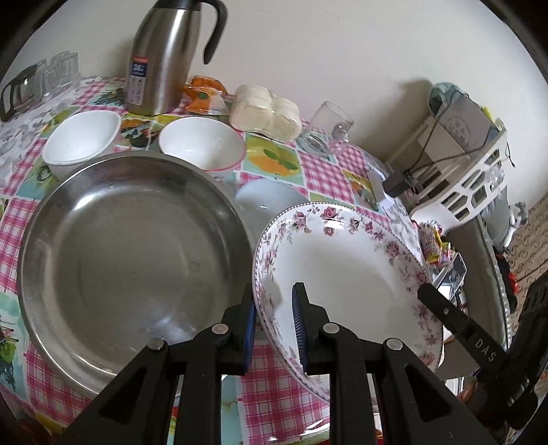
At which pixel can you see the steel pan, and how far away, in m?
(130, 253), 0.164 meters
Now find how far the point at (360, 98) is from the point at (310, 207). Use m.
0.553 meters
What depth does the camera see the point at (419, 238) at (m)?
0.533 meters
At which pixel can you see the floral plate, and how far away, in m?
(342, 274), 0.183 meters
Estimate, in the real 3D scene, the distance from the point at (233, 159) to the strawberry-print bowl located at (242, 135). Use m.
No strawberry-print bowl in view
